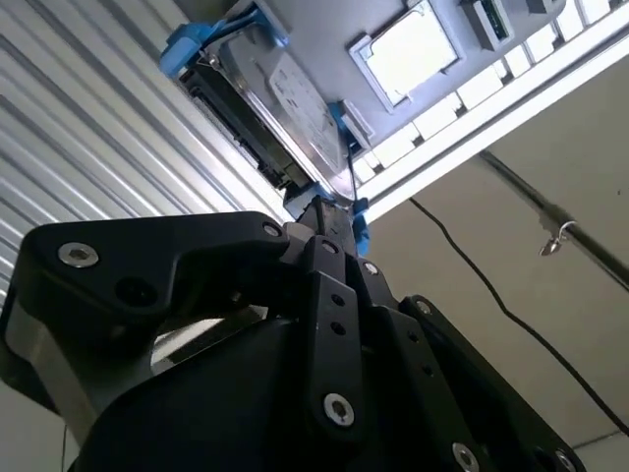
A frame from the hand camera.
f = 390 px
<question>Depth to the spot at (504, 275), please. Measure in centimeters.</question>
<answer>149.3 cm</answer>
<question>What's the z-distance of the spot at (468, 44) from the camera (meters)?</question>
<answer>0.280 m</answer>
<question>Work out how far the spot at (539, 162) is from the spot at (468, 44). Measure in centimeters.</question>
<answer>107.5 cm</answer>
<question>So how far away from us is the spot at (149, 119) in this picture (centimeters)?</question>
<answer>31.6 cm</answer>
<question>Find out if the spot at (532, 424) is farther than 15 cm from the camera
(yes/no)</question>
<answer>No</answer>
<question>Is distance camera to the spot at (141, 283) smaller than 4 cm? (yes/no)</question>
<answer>No</answer>
